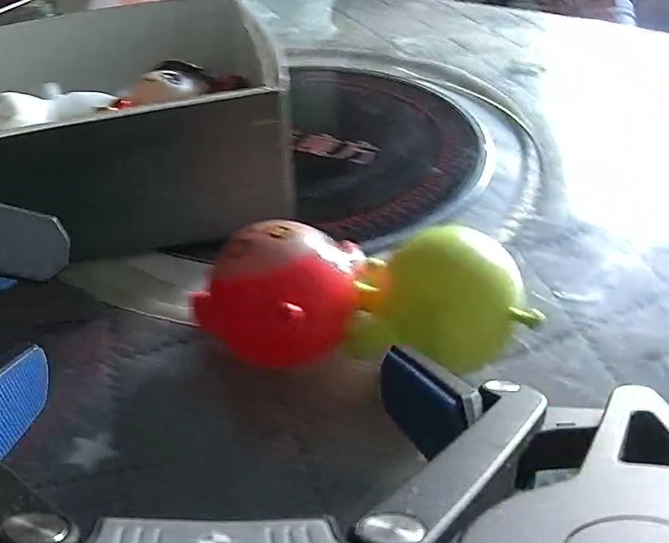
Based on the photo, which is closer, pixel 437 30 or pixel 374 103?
pixel 374 103

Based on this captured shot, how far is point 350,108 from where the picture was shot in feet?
1.271

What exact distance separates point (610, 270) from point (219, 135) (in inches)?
7.04

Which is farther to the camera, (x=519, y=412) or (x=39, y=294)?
(x=39, y=294)

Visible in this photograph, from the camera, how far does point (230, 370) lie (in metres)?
0.213

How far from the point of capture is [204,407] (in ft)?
0.654

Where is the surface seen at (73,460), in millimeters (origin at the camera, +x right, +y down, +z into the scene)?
(-82, 64, 179)

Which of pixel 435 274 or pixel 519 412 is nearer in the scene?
pixel 519 412

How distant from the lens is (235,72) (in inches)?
15.64

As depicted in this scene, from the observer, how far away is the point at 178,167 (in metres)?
0.243

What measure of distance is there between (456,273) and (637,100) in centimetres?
30.0

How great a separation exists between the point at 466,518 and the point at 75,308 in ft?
0.689

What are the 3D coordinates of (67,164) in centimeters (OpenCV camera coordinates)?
(-10.8, -4.3, 22.7)

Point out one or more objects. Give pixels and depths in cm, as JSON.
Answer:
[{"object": "round inset disc", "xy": [410, 162], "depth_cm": 33.0}, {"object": "grey cardboard box", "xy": [131, 178], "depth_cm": 24.0}, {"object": "desk", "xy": [662, 293], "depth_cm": 23.5}, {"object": "glossy dark table", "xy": [622, 229], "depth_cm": 27.1}]

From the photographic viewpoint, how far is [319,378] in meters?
0.210

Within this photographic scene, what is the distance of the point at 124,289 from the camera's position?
0.247m

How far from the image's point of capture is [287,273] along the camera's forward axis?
0.178 meters

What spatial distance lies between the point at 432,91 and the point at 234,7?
14.6 cm
